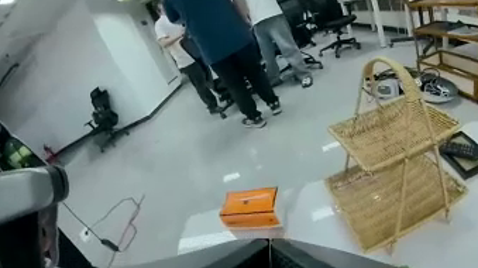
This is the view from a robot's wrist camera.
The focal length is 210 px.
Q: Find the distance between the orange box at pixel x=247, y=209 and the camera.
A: About 50.6 cm.
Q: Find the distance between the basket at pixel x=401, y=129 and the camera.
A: About 37.5 cm.
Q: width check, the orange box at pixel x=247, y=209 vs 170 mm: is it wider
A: no
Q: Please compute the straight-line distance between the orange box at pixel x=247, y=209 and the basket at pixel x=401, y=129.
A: Just about 38.9 cm.
